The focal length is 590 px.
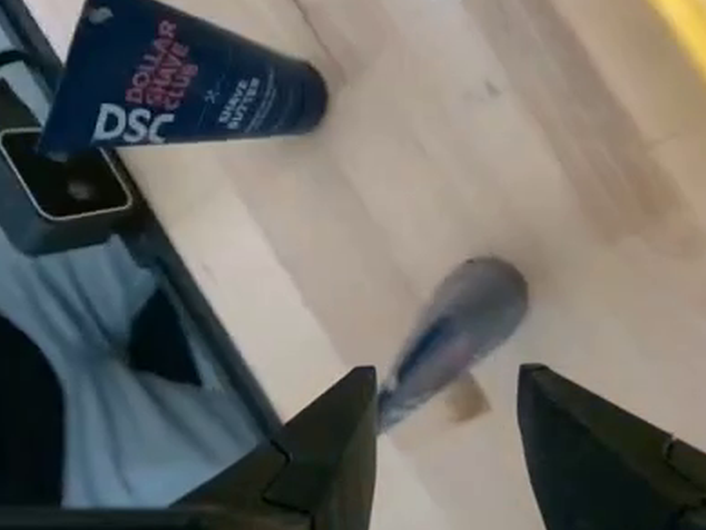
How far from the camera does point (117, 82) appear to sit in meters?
0.155

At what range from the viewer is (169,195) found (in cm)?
27.0

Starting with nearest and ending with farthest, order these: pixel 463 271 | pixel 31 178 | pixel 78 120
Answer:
pixel 78 120 < pixel 463 271 < pixel 31 178

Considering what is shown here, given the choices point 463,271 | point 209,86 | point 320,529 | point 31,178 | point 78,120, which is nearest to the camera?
point 320,529

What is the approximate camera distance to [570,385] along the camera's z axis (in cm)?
9.2

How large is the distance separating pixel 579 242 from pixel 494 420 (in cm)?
7.6

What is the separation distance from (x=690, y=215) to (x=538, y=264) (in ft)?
0.164

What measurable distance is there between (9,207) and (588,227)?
0.216m

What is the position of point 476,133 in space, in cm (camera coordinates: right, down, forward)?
(4.3, -4.5, 20.4)

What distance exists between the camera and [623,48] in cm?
17.8

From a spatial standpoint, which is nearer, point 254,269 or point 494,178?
point 494,178

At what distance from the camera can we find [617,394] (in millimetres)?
199

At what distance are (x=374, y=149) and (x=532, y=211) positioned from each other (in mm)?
63

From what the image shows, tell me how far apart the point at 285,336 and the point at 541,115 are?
0.453 ft

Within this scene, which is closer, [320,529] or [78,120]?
[320,529]

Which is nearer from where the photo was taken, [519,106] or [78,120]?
[78,120]

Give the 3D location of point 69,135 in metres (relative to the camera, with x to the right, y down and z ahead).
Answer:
(-0.072, -0.033, 0.156)

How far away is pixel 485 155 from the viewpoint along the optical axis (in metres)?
0.203

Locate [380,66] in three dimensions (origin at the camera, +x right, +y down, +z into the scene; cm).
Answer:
(1.0, -7.1, 21.4)

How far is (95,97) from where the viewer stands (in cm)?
15.3

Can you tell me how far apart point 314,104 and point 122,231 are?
0.111 m

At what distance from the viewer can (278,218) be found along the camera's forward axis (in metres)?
0.247

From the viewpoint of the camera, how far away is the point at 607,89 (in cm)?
18.2
